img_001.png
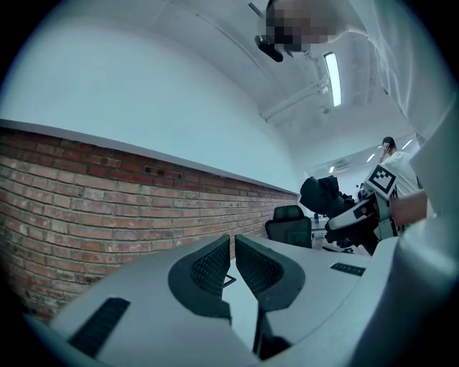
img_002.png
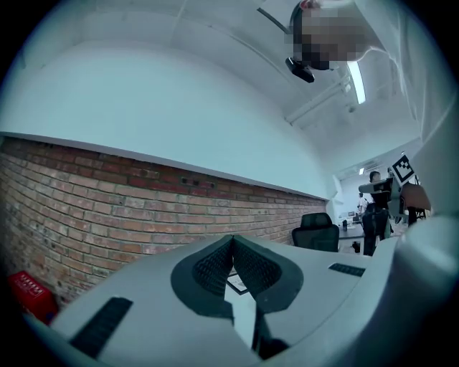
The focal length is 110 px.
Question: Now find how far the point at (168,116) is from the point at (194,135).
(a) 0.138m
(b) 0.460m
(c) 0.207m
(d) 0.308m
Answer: (c) 0.207m

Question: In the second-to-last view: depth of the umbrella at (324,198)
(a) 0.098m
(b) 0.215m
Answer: (b) 0.215m

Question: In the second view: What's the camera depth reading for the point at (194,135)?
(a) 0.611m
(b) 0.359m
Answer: (a) 0.611m

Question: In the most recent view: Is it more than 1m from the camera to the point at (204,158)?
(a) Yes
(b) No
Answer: (b) No

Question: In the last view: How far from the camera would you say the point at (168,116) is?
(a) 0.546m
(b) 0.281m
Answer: (a) 0.546m

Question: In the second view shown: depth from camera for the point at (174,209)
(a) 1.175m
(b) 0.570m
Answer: (b) 0.570m

